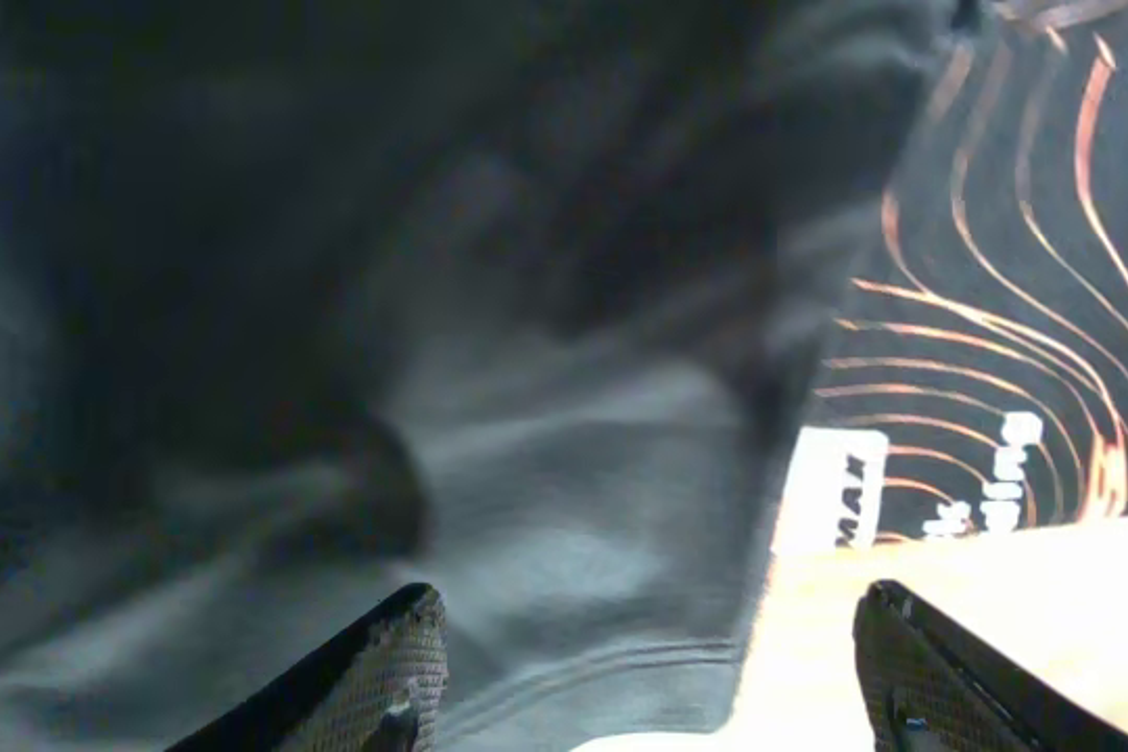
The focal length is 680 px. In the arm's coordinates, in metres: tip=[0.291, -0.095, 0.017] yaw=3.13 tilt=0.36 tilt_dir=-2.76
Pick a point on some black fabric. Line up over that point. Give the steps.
Black fabric: at (504, 420)
Going straight down, the gripper lands at: (591, 514)
Offset right in the picture ≈ -0.014 m
Offset up in the picture ≈ 0.019 m
Picture right, in the arm's axes = (cos(yaw), sin(yaw)) = (cos(3.13), sin(3.13)) = (-1.000, 0.012)
Picture up, in the arm's axes = (-sin(yaw), cos(yaw)) = (-0.012, -1.000)
Move = offset right × picture right + offset up × picture up = -0.014 × (-1.000, 0.012) + 0.019 × (-0.012, -1.000) = (0.014, -0.019) m
Target = tip + move = (0.291, -0.095) + (0.014, -0.019) = (0.305, -0.114) m
Length of the move = √(0.014² + (-0.019)²) = 0.024 m
Lined up before the move (within 0.02 m)? 0.024 ≥ 0.02, so no
